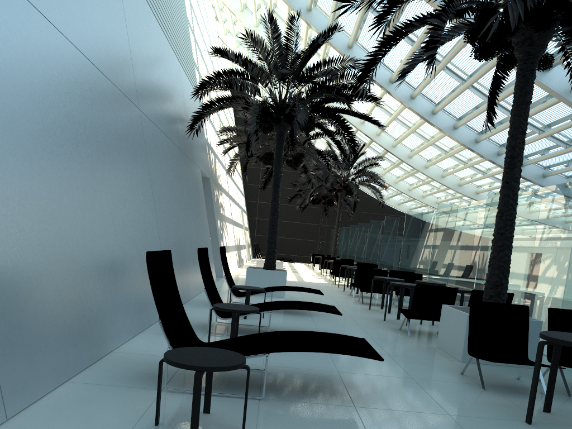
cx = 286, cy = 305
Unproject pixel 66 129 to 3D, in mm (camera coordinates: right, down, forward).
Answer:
(-2139, -1710, 4751)

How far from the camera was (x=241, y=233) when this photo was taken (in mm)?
27220

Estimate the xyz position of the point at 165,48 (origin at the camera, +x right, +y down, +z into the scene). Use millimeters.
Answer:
(-2659, -5661, 10759)

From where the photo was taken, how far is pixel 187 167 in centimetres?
1168

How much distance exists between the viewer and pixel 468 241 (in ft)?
35.8

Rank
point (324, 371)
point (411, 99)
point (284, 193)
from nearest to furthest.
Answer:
point (324, 371) < point (411, 99) < point (284, 193)

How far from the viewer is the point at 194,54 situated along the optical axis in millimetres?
16060

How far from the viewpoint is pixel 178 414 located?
359 centimetres

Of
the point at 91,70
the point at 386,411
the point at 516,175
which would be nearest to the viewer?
the point at 386,411

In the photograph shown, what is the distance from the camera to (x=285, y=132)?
39.5 ft

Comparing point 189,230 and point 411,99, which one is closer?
point 189,230

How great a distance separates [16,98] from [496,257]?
5897mm

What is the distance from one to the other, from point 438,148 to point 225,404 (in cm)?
1994

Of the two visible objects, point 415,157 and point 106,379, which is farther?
point 415,157

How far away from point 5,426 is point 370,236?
60.2 feet

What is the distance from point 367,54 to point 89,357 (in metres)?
16.6

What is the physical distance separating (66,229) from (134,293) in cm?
190

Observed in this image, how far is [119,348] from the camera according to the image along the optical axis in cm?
537

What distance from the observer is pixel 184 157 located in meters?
11.5

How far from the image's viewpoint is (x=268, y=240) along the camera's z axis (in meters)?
12.4

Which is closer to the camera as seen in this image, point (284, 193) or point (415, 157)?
point (415, 157)

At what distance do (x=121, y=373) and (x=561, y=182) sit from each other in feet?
61.5

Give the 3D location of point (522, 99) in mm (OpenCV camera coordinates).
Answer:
(3161, -2752, 6524)
